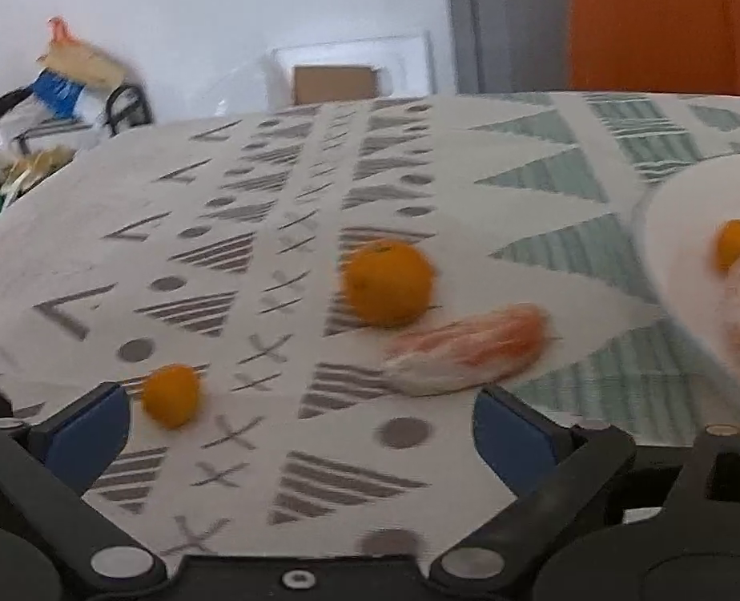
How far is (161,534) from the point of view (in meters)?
0.179

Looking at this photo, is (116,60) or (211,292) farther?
(116,60)

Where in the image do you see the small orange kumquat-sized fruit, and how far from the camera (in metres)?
(172, 396), 0.213 metres

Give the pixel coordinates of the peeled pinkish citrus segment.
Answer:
(467, 349)

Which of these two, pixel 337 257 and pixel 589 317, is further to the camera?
pixel 337 257

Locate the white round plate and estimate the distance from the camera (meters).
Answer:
[675,215], 0.238 meters

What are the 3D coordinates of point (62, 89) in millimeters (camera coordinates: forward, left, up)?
(1583, 939, 642)

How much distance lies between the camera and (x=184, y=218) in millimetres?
353

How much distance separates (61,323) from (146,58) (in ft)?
5.610

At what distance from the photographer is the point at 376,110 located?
18.66 inches

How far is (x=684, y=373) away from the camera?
0.205 m

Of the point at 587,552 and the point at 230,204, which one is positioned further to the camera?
the point at 230,204

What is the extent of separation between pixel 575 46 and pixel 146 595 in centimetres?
67.1

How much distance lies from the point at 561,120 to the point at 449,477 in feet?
1.020

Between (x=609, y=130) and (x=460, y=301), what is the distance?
21.3 cm

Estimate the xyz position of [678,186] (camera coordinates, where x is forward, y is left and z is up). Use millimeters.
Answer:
(248, -144, 49)

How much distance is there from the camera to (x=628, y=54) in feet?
1.952

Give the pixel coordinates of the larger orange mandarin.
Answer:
(388, 282)

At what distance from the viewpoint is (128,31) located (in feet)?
5.403

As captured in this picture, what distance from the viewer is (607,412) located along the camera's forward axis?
0.649ft

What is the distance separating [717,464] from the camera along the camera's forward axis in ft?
0.262
